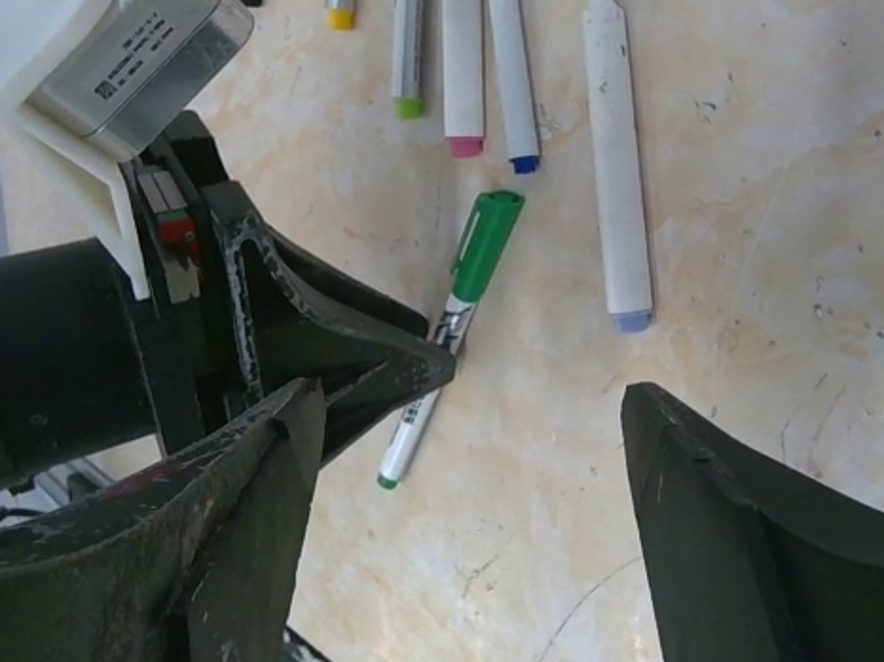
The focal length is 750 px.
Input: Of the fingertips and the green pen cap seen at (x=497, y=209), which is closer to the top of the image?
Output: the green pen cap seen at (x=497, y=209)
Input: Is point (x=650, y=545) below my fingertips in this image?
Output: yes
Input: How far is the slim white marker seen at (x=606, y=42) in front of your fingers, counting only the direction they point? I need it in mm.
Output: 106
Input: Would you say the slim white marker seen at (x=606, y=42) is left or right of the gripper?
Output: right
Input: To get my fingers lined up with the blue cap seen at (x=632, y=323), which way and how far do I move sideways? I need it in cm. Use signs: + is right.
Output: 4.4
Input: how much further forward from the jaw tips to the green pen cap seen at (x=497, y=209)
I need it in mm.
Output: 97
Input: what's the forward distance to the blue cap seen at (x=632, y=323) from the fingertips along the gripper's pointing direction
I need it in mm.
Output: 50
